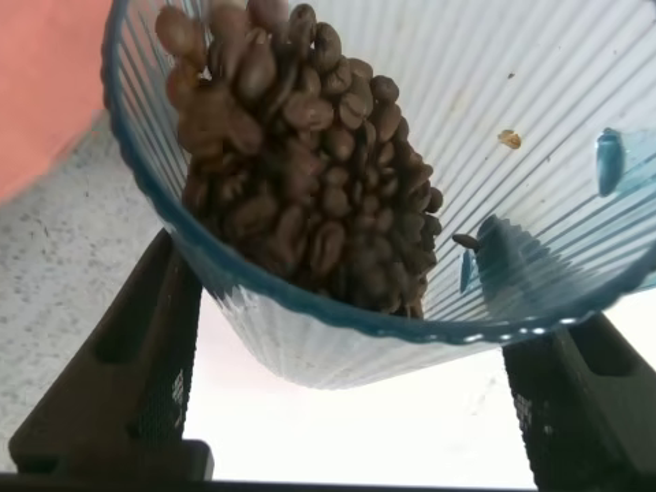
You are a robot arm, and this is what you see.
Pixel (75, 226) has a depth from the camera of two hundred twenty-seven millimetres.
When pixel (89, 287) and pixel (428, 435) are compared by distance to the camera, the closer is pixel (89, 287).
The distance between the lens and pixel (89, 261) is two hundred forty-six millimetres.
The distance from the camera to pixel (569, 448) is eighty-two millimetres.
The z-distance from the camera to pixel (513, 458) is three hundred thirty-five millimetres.
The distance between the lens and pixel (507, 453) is three hundred thirty-four millimetres.
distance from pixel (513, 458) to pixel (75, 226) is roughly three hundred thirty-eight millimetres
